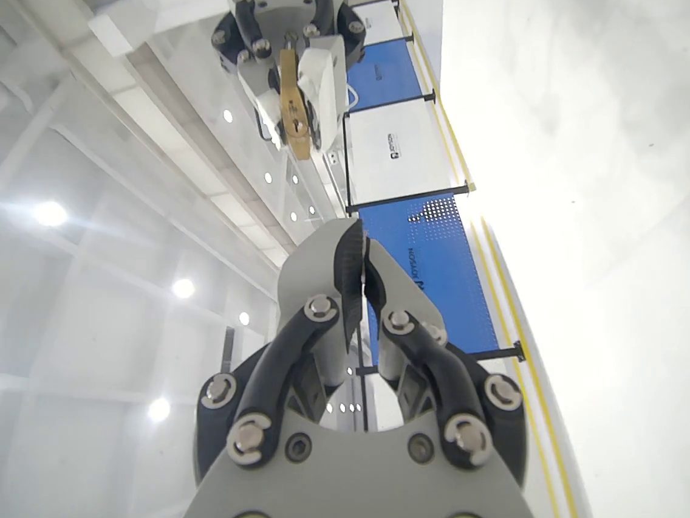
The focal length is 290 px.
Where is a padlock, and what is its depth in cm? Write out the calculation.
Position in the image: (293, 117)
Opposite edges: (283, 49), (301, 159)
Span in pixels = sqrt((301 - 283)**2 + (159 - 49)**2) = 111 px
Real span ~ 5.3 cm
Distance from the camera = focal length * real span / span in pixels = 290 * 5.3 / 111 = 13.8 cm
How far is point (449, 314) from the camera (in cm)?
215.8
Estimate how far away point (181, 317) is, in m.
3.447
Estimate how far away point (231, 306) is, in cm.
429.7
